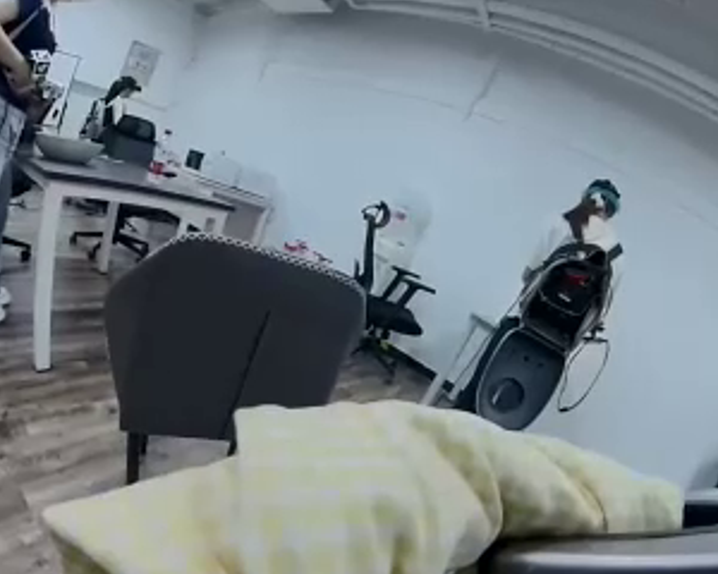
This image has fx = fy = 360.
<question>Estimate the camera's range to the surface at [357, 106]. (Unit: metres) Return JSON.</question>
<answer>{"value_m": 3.41}</answer>
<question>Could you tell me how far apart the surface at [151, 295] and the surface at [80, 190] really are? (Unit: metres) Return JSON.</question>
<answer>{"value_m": 0.95}</answer>
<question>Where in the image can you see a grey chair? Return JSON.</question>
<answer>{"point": [223, 340]}</answer>
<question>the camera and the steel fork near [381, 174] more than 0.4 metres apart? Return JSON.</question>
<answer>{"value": null}</answer>
